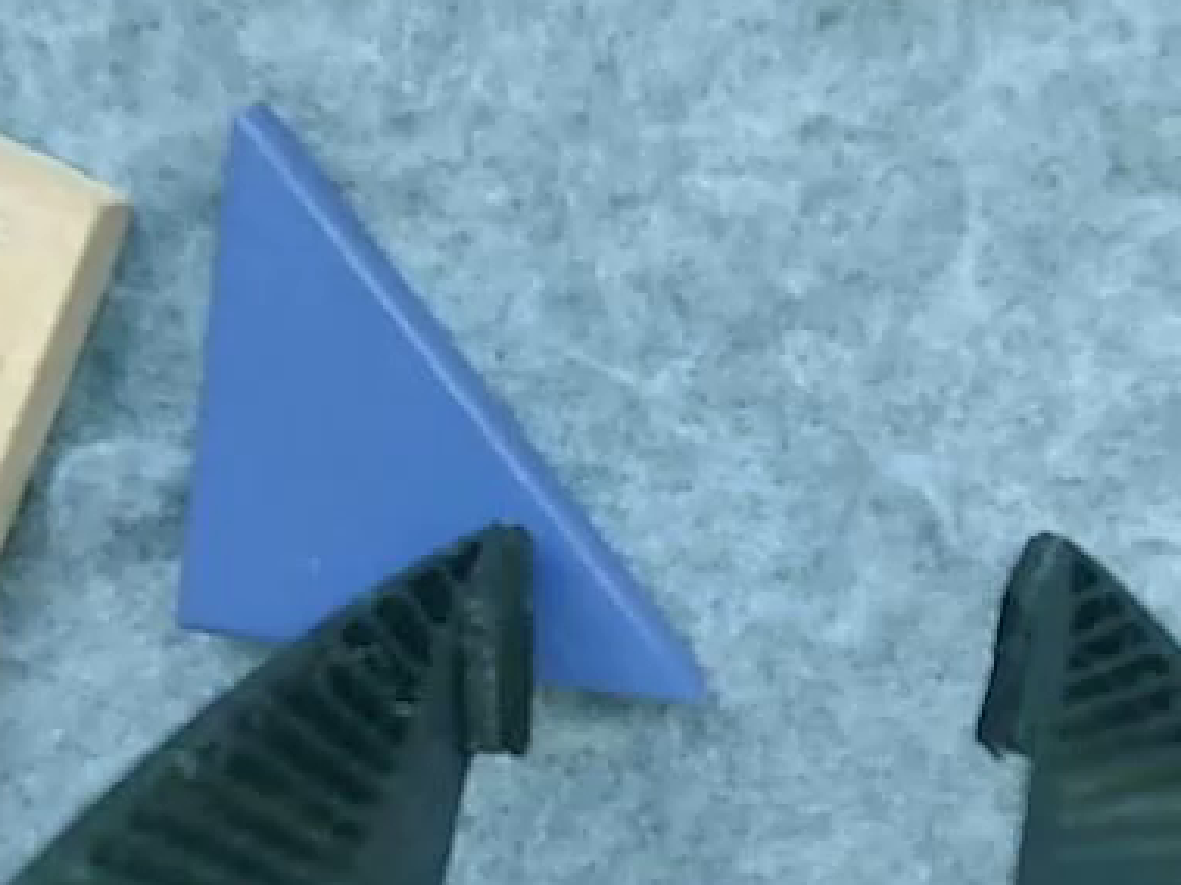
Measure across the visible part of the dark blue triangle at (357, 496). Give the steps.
Physical span ≈ 3.6 cm
Opposite edges: (188, 628), (491, 393)
Span in pixels = √((491 - 188)² + (628 - 393)²) = 383 px
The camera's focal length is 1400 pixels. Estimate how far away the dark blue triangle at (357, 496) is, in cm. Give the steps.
Depth = focal length × physical span / span in pixels = 1400 × 3.6 / 383 = 13.2 cm
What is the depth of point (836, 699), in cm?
13.3
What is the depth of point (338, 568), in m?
0.13
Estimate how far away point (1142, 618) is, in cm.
10.7
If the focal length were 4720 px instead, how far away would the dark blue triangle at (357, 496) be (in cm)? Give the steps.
Depth = focal length × physical span / span in pixels = 4720 × 3.6 / 383 = 44.4 cm
